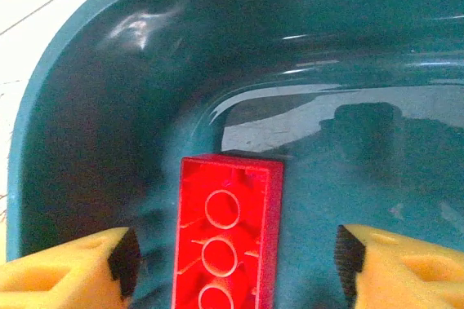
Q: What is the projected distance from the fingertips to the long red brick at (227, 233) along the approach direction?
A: I'd say 0.4 in.
